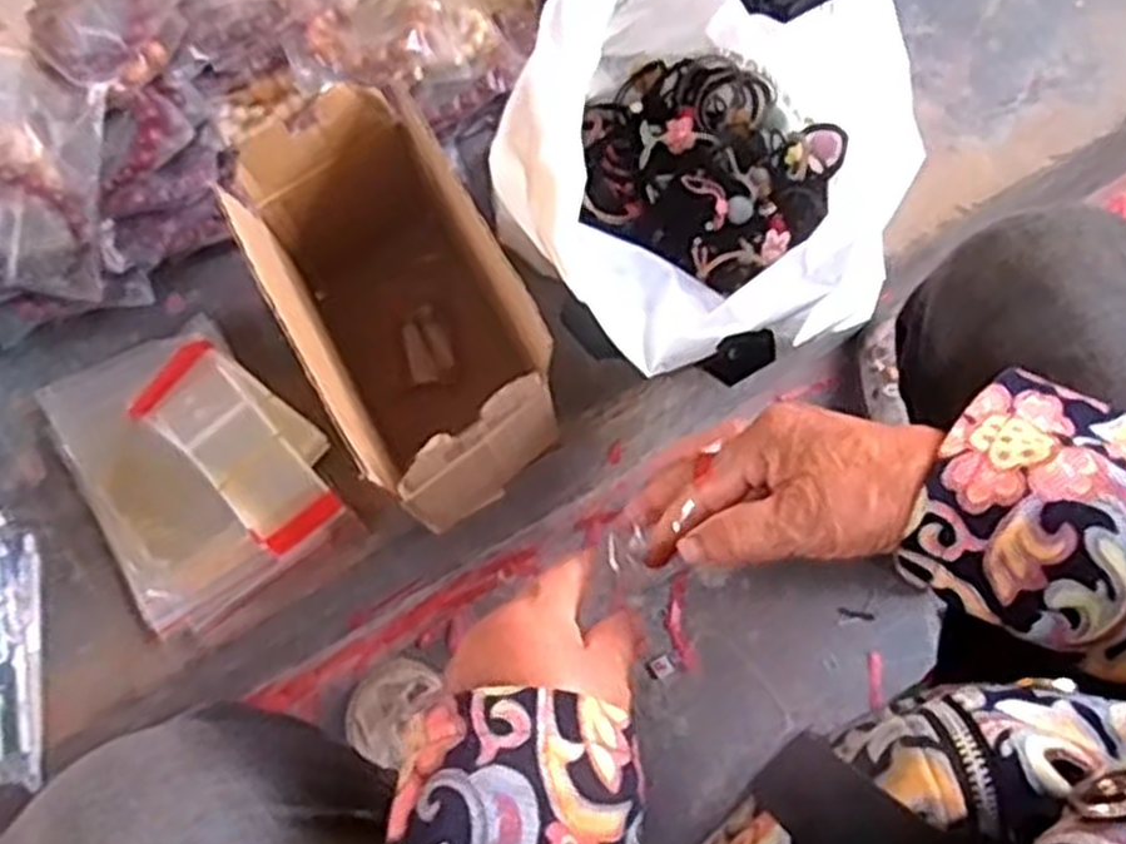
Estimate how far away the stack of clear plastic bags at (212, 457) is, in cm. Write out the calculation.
Endpoints: (142, 343), (262, 587)
Physical span ≈ 17.9 cm
Span in pixels = √((262 - 142)² + (587 - 343)²) = 272 px
Focal length ≈ 1000 px
Distance = focal length · physical span / span in pixels = 1000 · 17.9 / 272 = 65.8 cm
